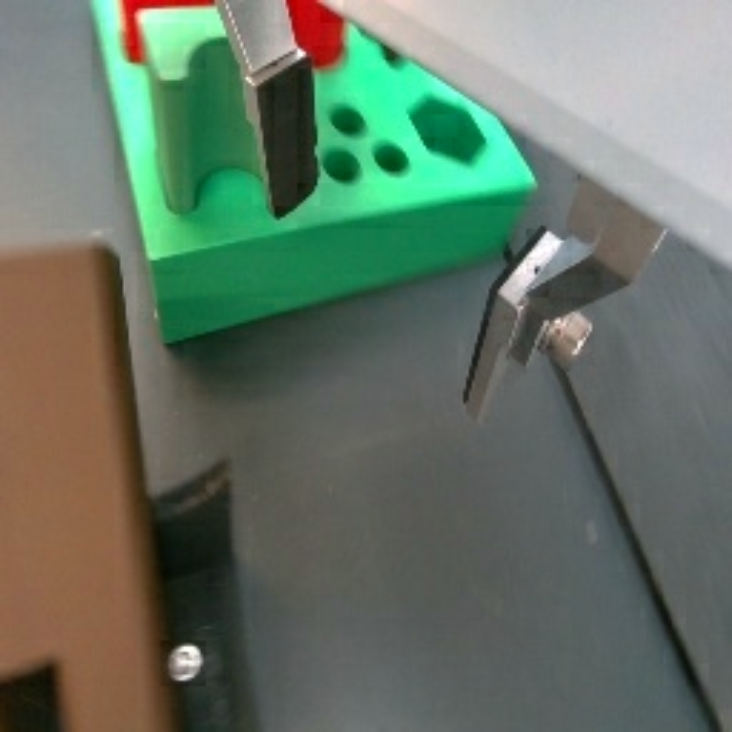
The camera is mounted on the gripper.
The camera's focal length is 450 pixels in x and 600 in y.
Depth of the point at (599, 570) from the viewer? 23.5 cm
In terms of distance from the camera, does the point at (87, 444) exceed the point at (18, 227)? No
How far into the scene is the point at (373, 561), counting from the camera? 21.0 cm
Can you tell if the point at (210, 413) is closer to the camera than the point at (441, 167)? Yes
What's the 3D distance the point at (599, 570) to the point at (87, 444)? 24.1 cm
